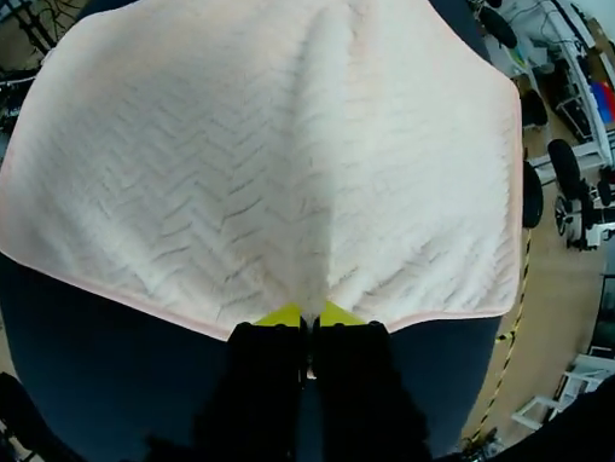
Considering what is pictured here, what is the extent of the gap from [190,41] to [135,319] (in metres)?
0.248

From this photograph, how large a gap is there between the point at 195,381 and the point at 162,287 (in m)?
0.101

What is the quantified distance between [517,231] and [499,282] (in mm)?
71

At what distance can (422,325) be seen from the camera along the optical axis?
0.738 feet

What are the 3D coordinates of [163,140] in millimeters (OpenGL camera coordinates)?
(-109, 66, -161)

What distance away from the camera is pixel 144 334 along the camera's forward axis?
6.99 inches

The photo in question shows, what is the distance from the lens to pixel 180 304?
0.155m

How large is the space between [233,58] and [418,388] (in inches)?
14.69

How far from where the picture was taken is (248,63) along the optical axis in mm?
171

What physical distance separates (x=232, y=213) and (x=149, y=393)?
0.655 ft

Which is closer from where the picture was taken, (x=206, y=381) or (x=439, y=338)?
(x=206, y=381)

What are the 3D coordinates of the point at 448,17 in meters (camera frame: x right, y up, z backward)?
(0.230, 0.341, -0.253)

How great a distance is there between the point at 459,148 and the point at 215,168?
9.18 inches

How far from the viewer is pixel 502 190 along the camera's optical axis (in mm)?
236

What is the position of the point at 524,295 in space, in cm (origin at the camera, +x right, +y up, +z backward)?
(140.1, -45.5, -116.4)

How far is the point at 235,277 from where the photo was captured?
0.163m

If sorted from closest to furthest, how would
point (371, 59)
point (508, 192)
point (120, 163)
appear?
1. point (120, 163)
2. point (371, 59)
3. point (508, 192)

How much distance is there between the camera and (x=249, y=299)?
0.161 metres

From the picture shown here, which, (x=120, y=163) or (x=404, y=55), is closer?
(x=120, y=163)

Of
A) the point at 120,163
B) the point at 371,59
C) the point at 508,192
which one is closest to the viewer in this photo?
the point at 120,163

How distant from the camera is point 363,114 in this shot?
19.2 cm

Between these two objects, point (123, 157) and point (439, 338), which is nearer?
point (123, 157)

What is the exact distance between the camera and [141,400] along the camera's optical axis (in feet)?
0.560
